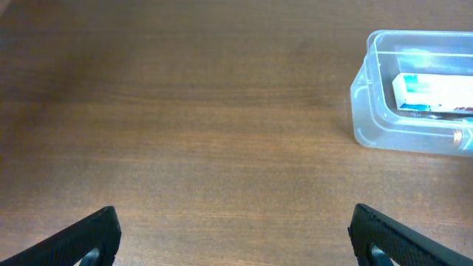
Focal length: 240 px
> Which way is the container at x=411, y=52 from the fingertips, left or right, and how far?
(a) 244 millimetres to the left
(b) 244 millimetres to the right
b
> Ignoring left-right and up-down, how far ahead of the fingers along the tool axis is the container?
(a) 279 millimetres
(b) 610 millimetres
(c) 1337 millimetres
a
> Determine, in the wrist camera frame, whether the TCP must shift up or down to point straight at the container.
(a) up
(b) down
a
